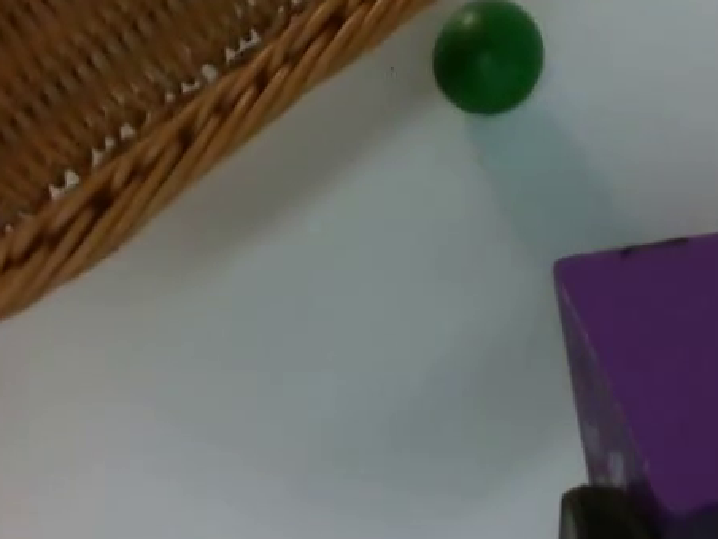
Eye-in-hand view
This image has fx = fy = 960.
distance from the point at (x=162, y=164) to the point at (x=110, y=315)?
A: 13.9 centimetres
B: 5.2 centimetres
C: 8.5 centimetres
A
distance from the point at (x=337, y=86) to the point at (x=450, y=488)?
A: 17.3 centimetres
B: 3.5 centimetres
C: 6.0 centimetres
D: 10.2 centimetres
A
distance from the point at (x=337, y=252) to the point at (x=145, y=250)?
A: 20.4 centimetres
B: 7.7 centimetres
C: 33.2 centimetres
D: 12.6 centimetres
B
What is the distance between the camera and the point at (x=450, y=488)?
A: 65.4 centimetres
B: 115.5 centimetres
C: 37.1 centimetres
C
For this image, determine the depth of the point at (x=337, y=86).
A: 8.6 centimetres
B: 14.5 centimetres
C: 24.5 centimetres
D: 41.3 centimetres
D
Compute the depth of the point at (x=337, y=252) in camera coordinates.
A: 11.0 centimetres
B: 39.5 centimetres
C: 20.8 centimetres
B
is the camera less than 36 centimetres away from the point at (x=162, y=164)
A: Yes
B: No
A
